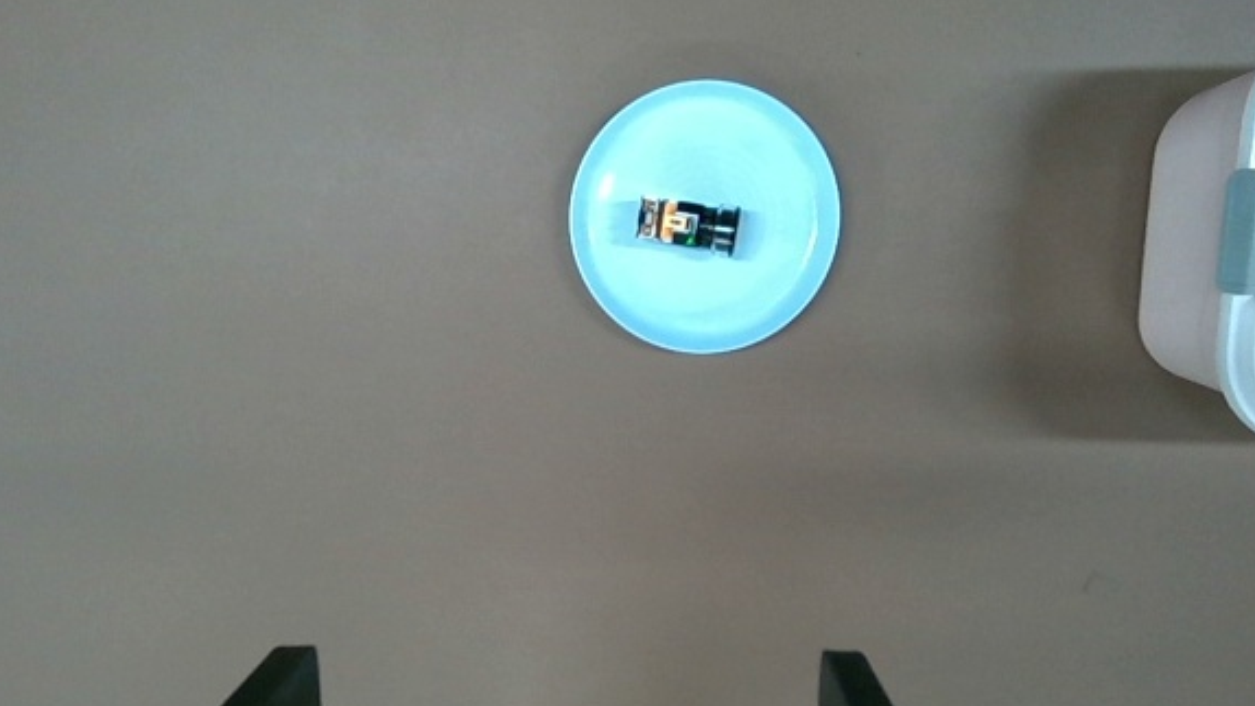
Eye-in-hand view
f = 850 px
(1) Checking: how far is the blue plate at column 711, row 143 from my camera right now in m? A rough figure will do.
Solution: 0.58 meters
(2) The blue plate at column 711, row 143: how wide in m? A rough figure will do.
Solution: 0.18 meters
